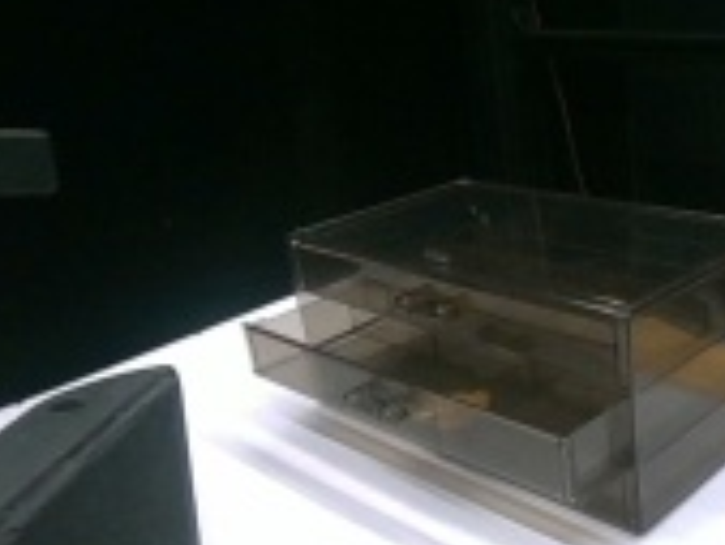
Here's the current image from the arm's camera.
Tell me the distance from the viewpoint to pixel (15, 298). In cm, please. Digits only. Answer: 106
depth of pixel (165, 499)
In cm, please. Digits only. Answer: 9
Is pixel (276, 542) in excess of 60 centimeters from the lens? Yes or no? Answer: No
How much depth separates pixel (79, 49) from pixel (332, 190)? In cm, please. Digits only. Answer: 21
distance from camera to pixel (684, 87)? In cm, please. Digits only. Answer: 141
